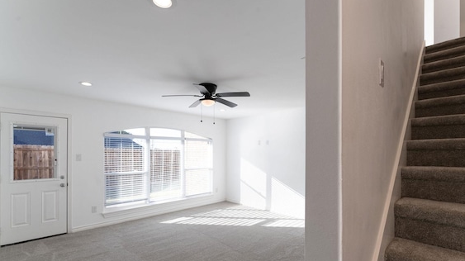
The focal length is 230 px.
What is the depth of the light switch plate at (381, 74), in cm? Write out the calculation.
Opposite edges: (381, 59), (381, 86)
Actual span ≈ 13.6 cm
Apparent span = 86 - 59 = 27 px
Distance = focal length * actual span / apparent span = 230 * 13.6 / 27 = 115.9 cm
